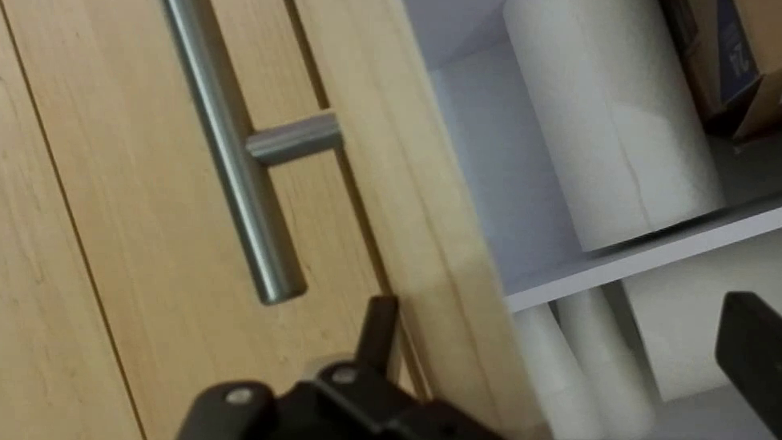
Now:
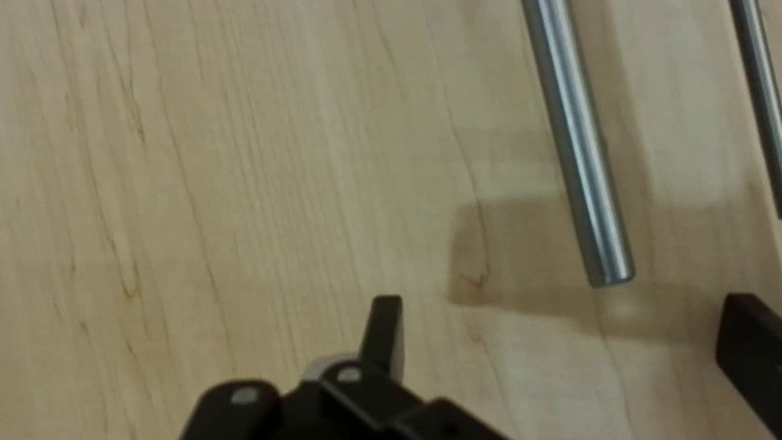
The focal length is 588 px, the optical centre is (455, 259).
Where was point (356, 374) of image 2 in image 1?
on the gripper
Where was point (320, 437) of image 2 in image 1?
on the gripper
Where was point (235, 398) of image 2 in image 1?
on the gripper
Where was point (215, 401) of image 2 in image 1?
on the gripper
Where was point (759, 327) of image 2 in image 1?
on the gripper
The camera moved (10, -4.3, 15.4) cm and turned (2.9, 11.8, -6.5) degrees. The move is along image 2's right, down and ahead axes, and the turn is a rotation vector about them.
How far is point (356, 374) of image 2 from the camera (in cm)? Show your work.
In image 1: it moves with the camera, so can't triangulate
Estimated depth ~ 11.4 cm
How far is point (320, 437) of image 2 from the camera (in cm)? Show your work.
In image 1: it moves with the camera, so can't triangulate
Estimated depth ~ 11.2 cm
